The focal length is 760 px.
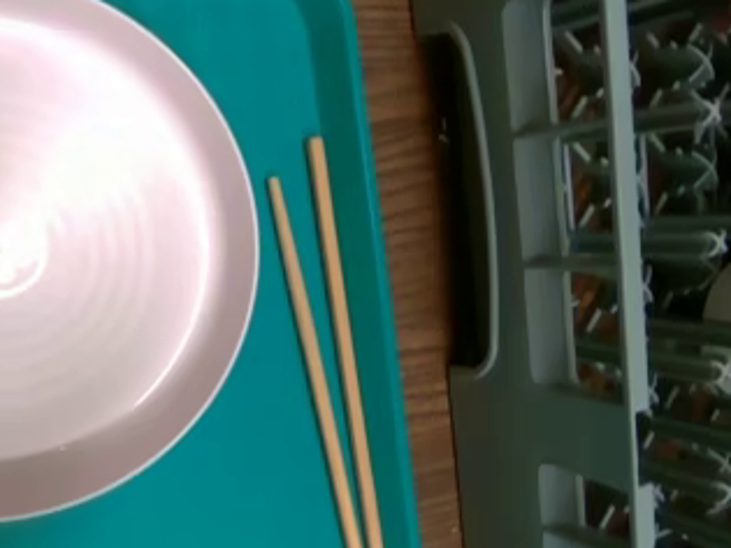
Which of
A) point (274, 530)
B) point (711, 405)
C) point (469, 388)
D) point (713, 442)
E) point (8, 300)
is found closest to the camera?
point (8, 300)

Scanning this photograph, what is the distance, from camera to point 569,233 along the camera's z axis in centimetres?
30.7

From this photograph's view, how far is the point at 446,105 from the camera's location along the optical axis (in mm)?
355

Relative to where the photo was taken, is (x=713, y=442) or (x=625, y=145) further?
(x=713, y=442)

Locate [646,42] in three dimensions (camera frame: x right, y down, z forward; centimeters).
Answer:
(13.9, -11.6, 39.9)

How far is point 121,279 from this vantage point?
276 millimetres

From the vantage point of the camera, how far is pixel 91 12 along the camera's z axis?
0.25 meters

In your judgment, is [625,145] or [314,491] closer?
[625,145]

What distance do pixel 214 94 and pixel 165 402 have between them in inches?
4.80

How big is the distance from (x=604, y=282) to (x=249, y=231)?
139 millimetres

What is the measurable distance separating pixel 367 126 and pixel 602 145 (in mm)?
91

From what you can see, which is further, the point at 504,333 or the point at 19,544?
the point at 504,333

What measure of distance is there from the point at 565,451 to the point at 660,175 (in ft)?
0.56

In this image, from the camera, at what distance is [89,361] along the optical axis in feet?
0.89

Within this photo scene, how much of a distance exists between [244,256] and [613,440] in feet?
0.51

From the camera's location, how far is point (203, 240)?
28.8cm

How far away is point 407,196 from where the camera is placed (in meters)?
0.35

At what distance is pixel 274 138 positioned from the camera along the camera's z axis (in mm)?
310

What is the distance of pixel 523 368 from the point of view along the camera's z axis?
1.063 ft

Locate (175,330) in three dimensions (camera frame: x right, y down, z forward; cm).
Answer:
(-7.4, 2.2, 28.5)

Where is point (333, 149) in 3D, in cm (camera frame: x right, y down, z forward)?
(-1.5, -5.2, 31.9)

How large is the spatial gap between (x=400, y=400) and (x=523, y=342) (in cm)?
5.8

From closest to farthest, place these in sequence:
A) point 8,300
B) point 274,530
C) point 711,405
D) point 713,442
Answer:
1. point 8,300
2. point 274,530
3. point 713,442
4. point 711,405
